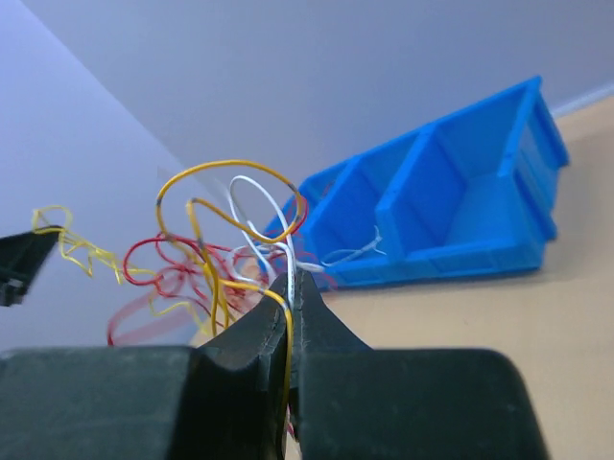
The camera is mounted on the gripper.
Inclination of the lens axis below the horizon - 20 degrees
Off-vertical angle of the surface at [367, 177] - 1 degree
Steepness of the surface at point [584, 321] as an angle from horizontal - 0 degrees
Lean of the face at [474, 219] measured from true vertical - 88 degrees
